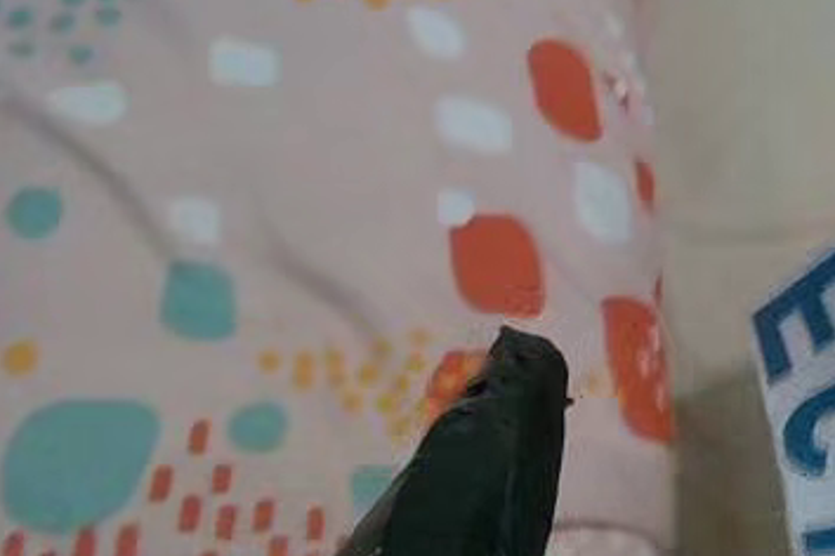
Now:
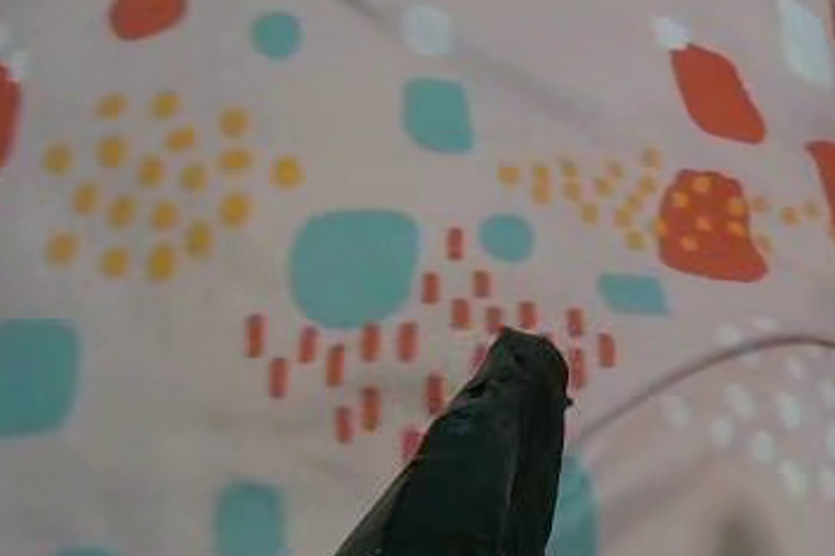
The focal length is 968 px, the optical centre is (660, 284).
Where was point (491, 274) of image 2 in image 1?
[234, 468]
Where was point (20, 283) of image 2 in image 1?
out of view
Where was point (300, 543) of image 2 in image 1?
out of view
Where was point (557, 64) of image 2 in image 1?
[333, 245]
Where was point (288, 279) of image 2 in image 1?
[1, 478]
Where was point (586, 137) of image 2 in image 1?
[355, 320]
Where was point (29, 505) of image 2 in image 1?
out of view
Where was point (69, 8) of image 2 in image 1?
out of view
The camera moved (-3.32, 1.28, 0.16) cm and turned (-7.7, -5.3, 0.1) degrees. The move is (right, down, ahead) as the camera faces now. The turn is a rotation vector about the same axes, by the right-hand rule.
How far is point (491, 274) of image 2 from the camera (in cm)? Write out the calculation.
Same point in image 1: (234, 468)
Lens distortion: small
Corrected for the turn = (234, 468) rotated by (7.7, 5.3, -0.1) degrees = (343, 332)
Disparity in x = 343 - 491 = -148 px
Pixels from centre = 343 - 660 = -317 px
Depth = (focal length * move right - pixels from centre * move ahead) / disparity = (968 * (-3.32) - (-317) * 0.16) / (-148) = (-3213.76 - (-50.72)) / (-148) = -3163.04 / (-148) = 21.4 cm
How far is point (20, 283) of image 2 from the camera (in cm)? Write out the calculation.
Same point in image 1: out of view, so can't triangulate
Estimated depth: about 20.4 cm
